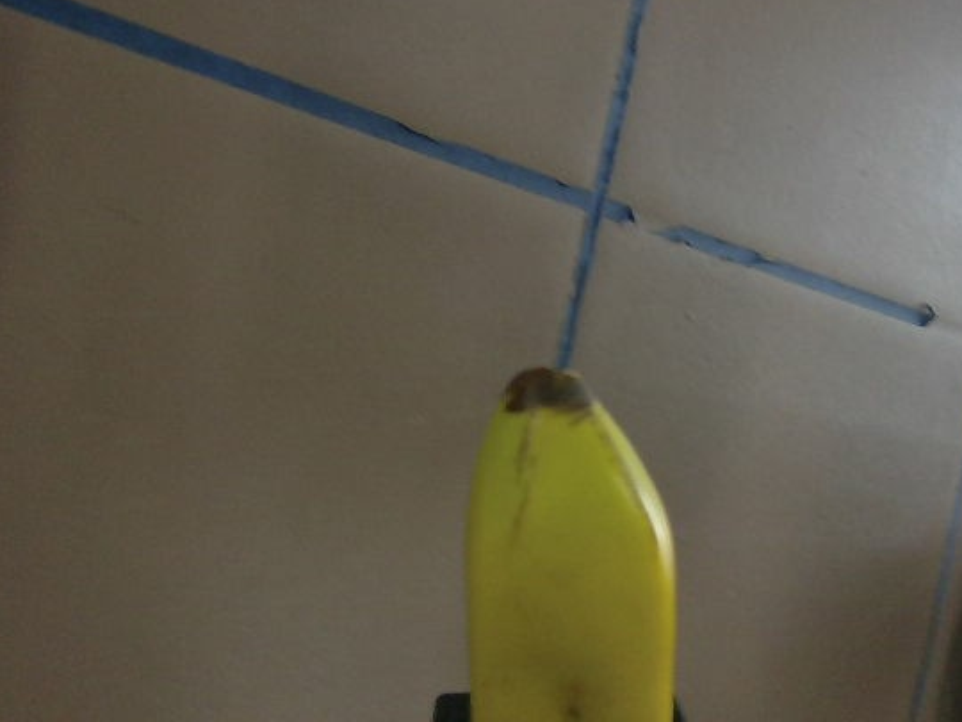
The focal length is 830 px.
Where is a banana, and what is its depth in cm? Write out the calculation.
Pixel: (572, 592)
Opposite edges: (467, 544), (672, 544)
Size in the image = 672 − 467 = 205 px
Actual size ≈ 3.2 cm
Distance from the camera = focal length × actual size / size in the image = 830 × 3.2 / 205 = 13.0 cm
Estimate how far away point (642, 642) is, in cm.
12.0
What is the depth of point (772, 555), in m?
0.524
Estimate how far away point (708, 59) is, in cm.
44.7
